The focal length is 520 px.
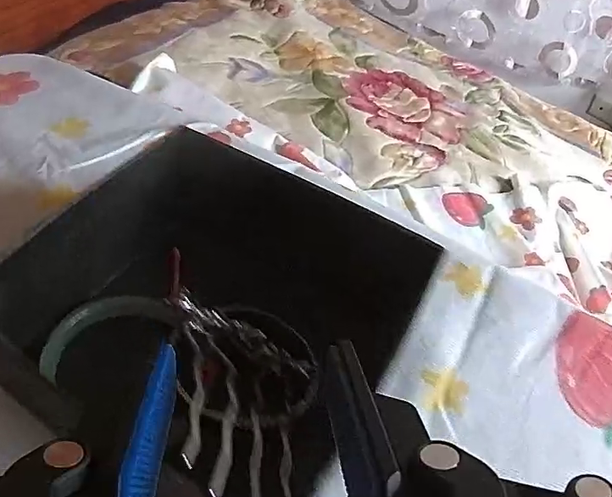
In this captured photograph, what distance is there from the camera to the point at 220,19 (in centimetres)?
103.5

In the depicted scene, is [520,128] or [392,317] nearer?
[392,317]

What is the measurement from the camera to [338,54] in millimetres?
1077

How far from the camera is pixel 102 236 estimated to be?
0.662ft

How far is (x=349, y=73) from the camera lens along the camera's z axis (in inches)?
40.22

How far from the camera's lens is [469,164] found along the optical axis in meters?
0.873

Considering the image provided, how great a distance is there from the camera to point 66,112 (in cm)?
31.7

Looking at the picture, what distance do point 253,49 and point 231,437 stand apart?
0.938m

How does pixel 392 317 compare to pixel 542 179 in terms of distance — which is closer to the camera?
pixel 392 317

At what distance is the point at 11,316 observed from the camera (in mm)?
168

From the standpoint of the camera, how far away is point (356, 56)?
1095mm

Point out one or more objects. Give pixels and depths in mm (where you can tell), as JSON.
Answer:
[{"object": "green bangle", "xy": [83, 324]}, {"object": "dark beaded bracelet", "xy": [253, 376]}, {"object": "black box", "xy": [244, 214], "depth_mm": 225}]

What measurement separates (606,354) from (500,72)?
71.92 inches

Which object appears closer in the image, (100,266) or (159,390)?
(159,390)

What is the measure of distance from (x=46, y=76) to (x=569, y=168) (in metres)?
0.945

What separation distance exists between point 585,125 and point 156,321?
1.193 meters

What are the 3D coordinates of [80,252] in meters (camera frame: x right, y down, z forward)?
(-0.088, 0.002, 0.192)

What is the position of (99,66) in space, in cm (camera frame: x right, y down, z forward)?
(-34.5, -30.8, 79.7)
